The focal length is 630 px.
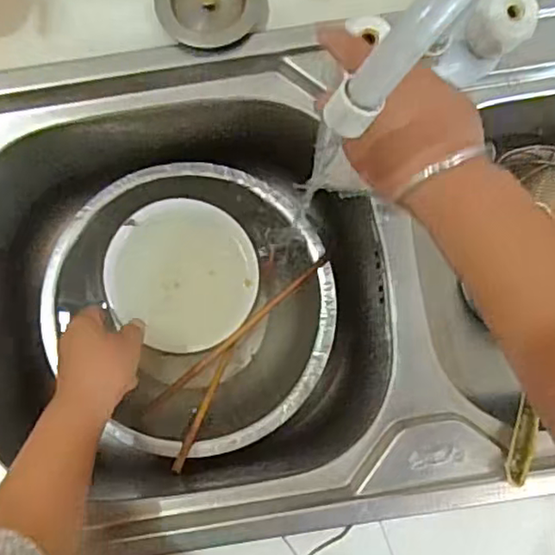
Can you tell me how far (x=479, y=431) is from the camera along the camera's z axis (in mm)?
517

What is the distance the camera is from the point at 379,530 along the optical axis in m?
0.490

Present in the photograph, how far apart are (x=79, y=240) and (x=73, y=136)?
100 mm

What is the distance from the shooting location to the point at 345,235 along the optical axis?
61.1cm

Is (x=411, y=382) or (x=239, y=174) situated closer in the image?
(x=411, y=382)

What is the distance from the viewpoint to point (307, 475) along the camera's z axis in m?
0.511

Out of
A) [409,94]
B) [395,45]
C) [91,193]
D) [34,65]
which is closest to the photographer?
[395,45]

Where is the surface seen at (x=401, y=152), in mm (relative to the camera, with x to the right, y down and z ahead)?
(72, -73, 385)

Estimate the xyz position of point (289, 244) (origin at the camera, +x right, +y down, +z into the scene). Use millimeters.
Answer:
(11, -32, 628)

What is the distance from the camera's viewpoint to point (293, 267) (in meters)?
0.630

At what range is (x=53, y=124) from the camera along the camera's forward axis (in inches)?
20.94

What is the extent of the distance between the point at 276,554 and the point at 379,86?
0.361m

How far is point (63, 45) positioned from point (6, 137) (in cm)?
9.0

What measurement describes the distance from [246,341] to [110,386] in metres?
0.212

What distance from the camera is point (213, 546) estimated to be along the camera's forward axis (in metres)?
0.485

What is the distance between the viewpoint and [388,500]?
19.42 inches

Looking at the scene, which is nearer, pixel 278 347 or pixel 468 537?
pixel 468 537

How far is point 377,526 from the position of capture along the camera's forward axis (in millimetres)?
490

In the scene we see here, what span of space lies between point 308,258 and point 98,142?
0.226 metres

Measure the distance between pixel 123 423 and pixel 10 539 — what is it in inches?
9.92

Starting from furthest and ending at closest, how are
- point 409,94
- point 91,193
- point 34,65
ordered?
point 91,193 > point 34,65 > point 409,94

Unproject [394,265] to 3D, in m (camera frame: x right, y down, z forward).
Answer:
(0.096, -0.009, 0.537)

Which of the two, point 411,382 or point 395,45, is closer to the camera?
point 395,45
